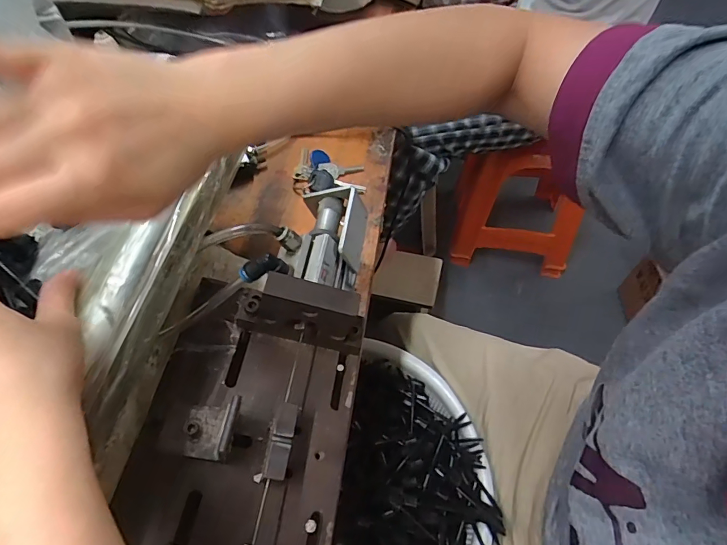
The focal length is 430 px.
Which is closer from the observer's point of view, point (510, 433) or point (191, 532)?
point (191, 532)

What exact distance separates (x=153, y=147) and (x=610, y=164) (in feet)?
0.806

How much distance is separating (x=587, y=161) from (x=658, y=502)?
0.621ft

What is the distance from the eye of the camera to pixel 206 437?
304mm

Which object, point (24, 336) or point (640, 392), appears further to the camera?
point (640, 392)

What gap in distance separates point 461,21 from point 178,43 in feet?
1.895

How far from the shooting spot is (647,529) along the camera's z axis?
0.762ft

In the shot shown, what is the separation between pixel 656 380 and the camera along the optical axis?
226 mm

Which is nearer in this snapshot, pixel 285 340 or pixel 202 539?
pixel 202 539

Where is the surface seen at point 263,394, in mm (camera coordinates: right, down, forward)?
(-78, 95, 332)

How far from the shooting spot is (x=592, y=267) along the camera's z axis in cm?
124.2

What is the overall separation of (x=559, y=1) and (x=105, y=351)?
94.1 cm

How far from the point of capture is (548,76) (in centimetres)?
27.5

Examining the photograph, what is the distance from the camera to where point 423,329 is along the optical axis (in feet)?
2.132

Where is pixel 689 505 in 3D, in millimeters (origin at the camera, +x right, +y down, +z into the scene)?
(164, 117, 214)

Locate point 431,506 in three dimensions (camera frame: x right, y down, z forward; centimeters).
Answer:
(7.1, 24.5, 44.6)

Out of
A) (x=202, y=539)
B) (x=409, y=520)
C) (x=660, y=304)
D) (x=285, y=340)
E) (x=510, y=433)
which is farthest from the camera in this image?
(x=510, y=433)

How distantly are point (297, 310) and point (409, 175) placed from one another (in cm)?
52.8

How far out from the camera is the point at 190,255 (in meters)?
0.304

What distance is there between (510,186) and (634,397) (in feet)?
4.151

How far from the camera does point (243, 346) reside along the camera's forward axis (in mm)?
351

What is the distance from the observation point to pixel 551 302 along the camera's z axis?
1.305 m

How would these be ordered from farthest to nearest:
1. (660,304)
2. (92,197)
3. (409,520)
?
(409,520)
(660,304)
(92,197)
